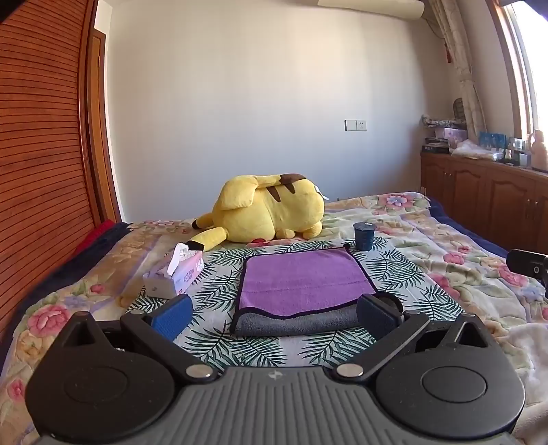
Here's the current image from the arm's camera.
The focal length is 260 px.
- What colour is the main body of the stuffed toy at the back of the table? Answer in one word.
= Yellow
- What is the depth value of point column 323, row 164 (cm)?
= 177
- Could you figure out which of point column 232, row 164 and point column 263, row 209 is farther away?
= point column 232, row 164
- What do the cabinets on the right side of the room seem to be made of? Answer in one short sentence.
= They seem to be made of brown wood.
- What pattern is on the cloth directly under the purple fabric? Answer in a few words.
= Dark and white leaf print
- distance camera point column 106, row 146
[cm]
= 155
